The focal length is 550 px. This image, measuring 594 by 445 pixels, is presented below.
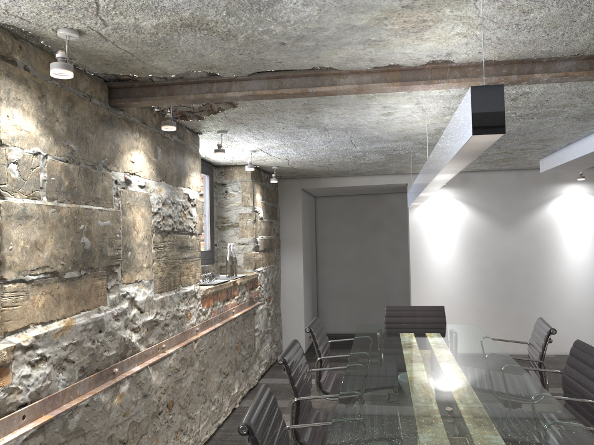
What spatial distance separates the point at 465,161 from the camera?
66.1 inches

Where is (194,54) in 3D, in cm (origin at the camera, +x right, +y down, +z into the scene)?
(-41, -67, 222)

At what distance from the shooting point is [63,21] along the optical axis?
1863 millimetres

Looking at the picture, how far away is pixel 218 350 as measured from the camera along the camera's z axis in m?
4.16

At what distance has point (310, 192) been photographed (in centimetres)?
740

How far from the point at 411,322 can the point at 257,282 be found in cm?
171

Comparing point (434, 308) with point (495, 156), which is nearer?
point (434, 308)

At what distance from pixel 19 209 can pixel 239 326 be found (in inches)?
119

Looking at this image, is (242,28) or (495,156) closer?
(242,28)

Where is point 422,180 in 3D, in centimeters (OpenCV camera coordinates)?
(63, -21, 276)

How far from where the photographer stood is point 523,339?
6.36 meters

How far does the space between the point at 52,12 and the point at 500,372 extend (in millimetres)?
2497

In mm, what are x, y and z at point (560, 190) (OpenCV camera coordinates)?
(3039, -367, 6334)

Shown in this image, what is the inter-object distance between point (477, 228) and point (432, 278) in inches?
31.4

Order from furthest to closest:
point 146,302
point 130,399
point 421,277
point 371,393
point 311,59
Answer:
point 421,277
point 146,302
point 130,399
point 371,393
point 311,59

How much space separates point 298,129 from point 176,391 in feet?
6.12

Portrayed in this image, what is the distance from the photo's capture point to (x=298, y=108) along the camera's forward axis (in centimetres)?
317

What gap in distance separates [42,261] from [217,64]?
1.05 metres

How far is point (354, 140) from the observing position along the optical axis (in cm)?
424

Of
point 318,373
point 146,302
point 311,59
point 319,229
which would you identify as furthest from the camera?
point 319,229

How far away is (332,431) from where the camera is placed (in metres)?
1.98

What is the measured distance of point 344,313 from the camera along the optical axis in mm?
8032

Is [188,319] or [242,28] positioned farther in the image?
[188,319]
